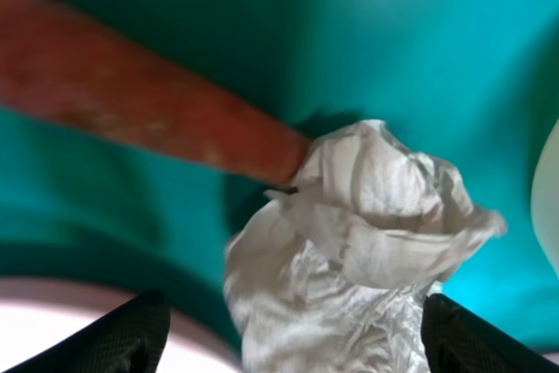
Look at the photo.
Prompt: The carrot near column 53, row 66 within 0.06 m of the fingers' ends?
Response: No.

